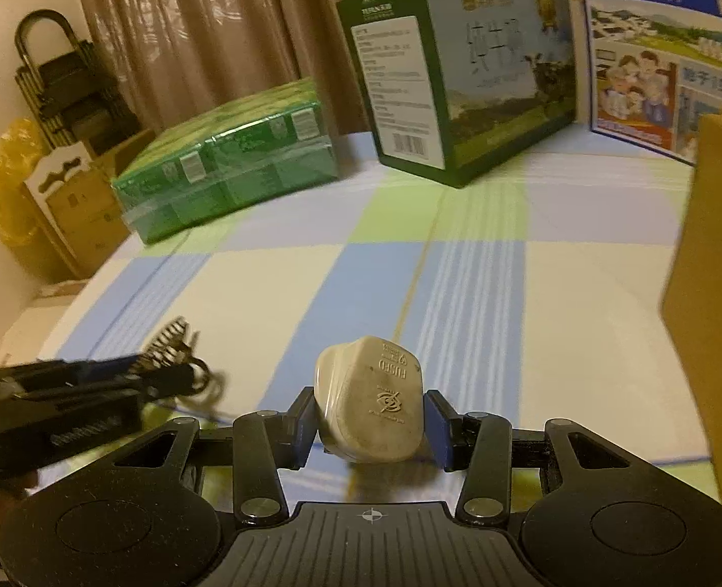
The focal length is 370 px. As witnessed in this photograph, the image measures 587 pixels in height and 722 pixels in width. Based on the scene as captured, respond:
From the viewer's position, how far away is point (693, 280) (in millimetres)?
141

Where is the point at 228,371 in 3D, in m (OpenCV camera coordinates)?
(-0.090, 0.052, 0.243)

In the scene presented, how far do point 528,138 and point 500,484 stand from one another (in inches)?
16.22

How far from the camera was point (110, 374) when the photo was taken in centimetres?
19.6

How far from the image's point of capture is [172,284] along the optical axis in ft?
1.136

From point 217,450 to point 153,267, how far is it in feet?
1.211

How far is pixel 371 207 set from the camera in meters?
0.355

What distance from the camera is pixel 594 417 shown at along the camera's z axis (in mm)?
156

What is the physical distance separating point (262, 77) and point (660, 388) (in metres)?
1.533

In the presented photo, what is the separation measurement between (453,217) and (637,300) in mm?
166

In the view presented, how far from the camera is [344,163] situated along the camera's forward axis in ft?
1.496

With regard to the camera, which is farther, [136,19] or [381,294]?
[136,19]

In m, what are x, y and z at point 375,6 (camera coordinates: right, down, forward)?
(0.011, -0.258, 0.271)

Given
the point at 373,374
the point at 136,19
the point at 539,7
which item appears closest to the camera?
the point at 373,374

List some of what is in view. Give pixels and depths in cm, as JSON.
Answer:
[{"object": "cream three-pin plug", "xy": [372, 402], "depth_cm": 12.5}]

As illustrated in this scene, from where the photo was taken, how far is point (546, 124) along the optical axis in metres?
0.387

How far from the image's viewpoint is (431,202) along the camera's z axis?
33.7cm

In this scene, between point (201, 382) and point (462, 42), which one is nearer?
point (201, 382)
